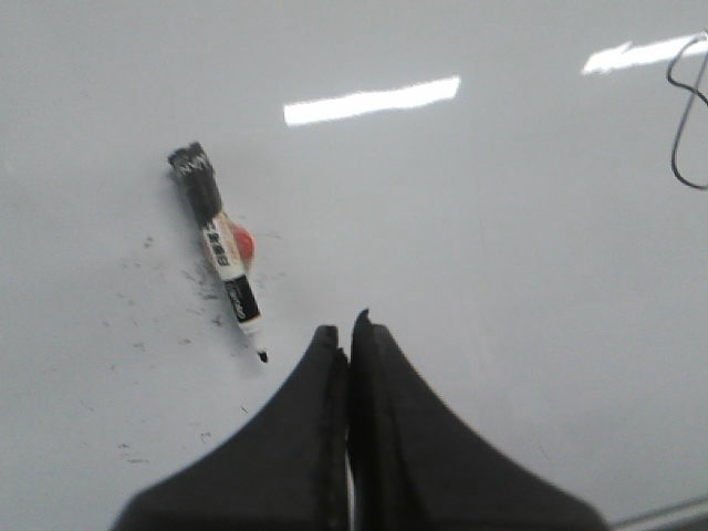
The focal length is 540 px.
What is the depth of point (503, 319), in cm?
39.2
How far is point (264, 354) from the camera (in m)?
0.341
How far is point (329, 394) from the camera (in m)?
0.094
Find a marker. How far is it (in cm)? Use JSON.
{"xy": [190, 163], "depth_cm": 30.9}
